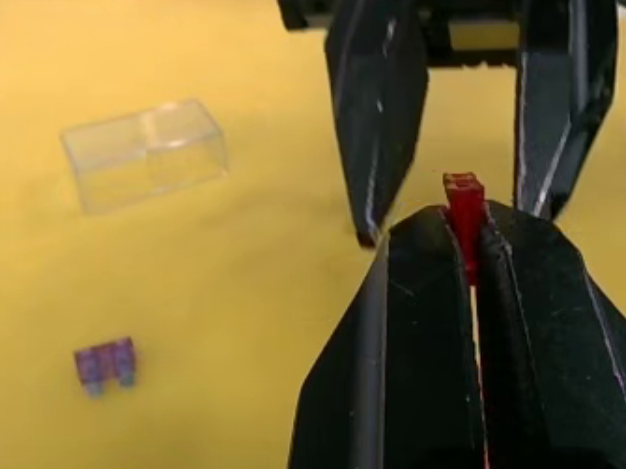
Q1. Is the point at 221,271 further away from the camera than the point at 124,169? Return JSON.
A1. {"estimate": false}

Q2. Give me the direct distance from the point at 221,271 to the point at 464,232. I need it in cm. Return JSON.
A2. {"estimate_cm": 20.4}

Q3. How far from the point at 105,197 is the point at 85,167? I need it in cm. Return JSON.
A3. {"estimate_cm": 2.0}

